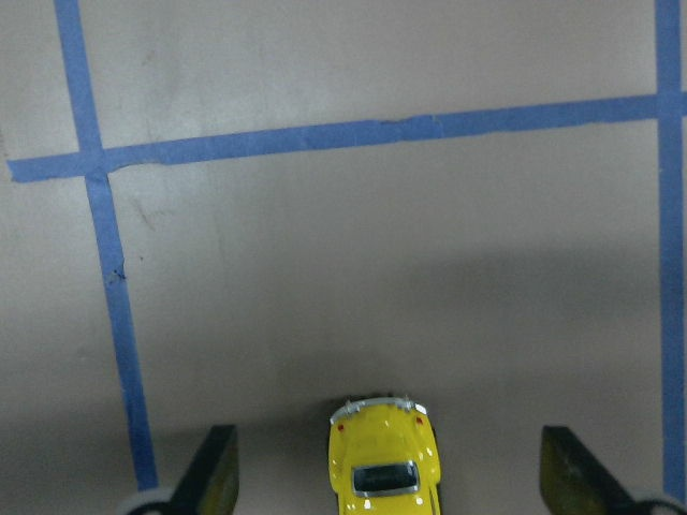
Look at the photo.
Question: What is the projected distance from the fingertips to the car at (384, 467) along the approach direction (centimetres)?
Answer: 3.1

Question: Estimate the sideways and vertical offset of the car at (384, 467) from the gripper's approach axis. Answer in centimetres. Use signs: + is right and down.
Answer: 0.3, 2.7

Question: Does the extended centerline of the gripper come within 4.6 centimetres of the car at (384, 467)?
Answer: yes

